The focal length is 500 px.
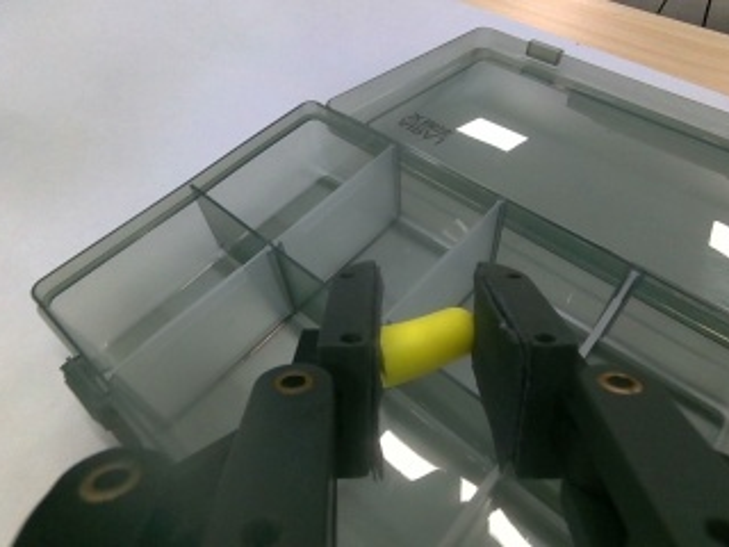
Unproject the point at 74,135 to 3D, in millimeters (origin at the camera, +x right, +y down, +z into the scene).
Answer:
(-163, -77, 282)

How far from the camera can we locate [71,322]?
0.582ft

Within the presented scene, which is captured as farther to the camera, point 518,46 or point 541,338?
point 518,46

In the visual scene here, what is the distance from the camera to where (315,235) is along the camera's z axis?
0.181 m

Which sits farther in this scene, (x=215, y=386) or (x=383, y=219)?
(x=383, y=219)

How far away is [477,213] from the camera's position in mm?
191

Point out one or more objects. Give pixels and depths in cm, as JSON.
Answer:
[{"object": "yellow foam earplug", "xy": [424, 345], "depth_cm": 8.9}]

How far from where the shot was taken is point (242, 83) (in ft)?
0.980

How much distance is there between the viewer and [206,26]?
34.4 cm

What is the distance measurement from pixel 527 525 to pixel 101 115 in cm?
30.0

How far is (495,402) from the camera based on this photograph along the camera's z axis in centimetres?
8.3

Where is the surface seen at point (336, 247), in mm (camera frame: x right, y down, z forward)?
(-11, -10, 196)

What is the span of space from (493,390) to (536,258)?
12.4 cm

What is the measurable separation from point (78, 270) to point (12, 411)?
61mm

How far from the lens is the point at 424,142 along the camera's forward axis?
247 millimetres

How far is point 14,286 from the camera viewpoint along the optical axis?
22.0cm

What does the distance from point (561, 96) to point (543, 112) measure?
17 mm

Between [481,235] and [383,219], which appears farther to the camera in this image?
[383,219]
